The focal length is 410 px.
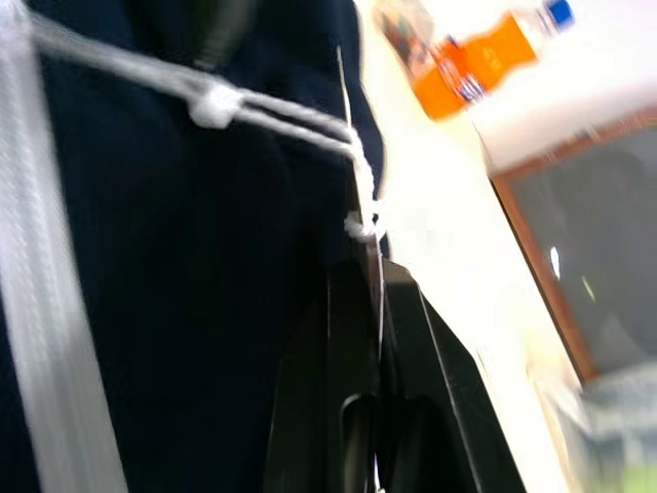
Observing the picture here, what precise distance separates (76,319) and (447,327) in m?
0.071

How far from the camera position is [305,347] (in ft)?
0.211

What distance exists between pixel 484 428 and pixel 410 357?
14 millimetres

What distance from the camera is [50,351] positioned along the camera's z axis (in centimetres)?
7.5

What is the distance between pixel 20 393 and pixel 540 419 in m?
0.392

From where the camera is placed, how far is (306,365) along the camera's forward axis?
62 mm

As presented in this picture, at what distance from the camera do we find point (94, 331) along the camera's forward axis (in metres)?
0.081

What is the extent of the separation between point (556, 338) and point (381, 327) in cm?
58.3

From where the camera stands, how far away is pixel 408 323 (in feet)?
0.221

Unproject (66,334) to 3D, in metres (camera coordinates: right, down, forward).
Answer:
(-0.050, 0.017, 0.077)

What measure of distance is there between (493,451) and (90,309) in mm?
77

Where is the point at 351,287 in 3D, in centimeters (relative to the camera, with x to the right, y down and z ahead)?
(0.5, 0.7, 7.4)

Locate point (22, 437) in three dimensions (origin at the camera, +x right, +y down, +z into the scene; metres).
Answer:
(-0.052, 0.033, 0.069)

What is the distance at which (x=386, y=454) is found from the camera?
63mm

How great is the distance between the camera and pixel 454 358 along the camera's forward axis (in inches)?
2.51

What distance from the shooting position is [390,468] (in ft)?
0.206

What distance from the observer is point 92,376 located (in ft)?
0.256
